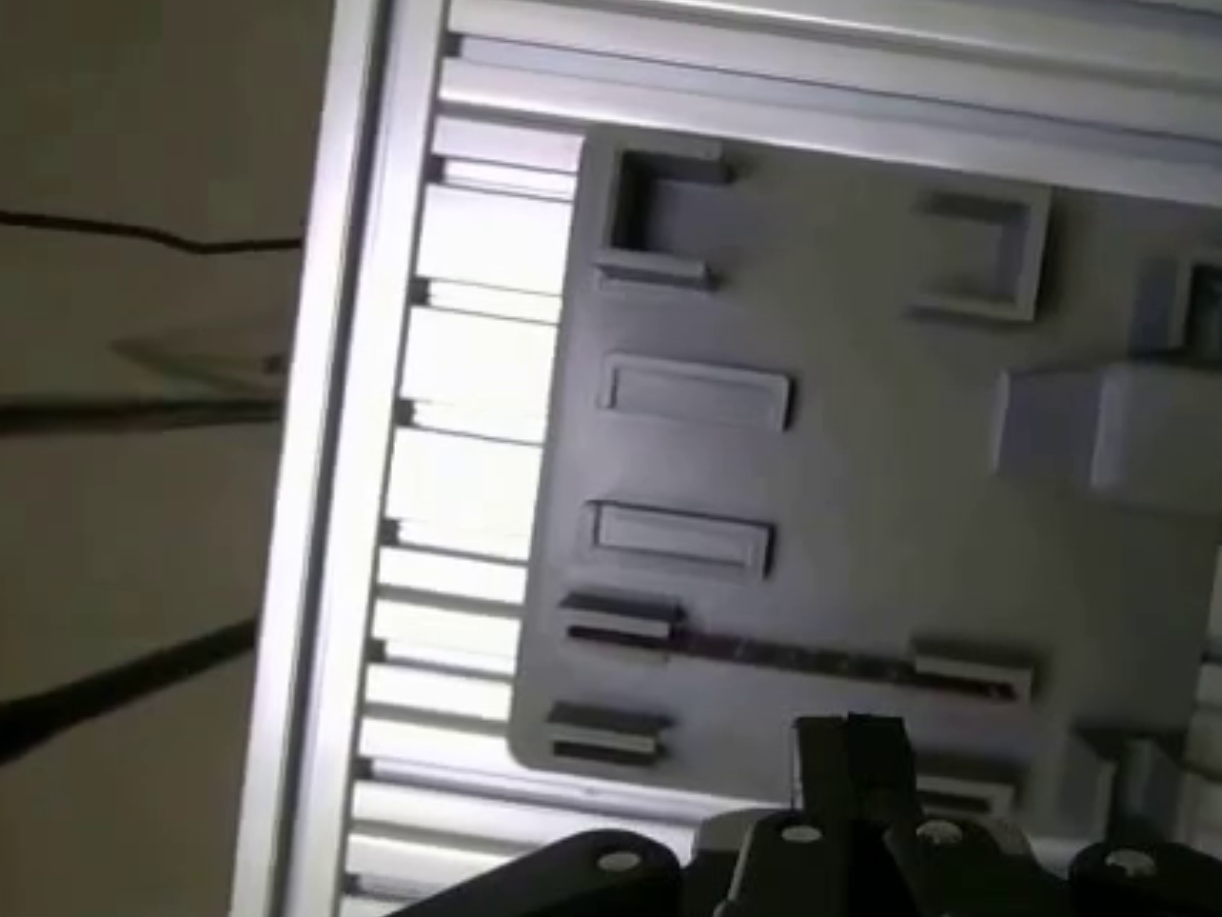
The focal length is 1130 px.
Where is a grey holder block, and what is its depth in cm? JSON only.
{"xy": [1129, 432], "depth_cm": 22.0}
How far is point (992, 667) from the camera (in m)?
0.340
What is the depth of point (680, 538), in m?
0.350
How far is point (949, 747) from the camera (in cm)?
36.0
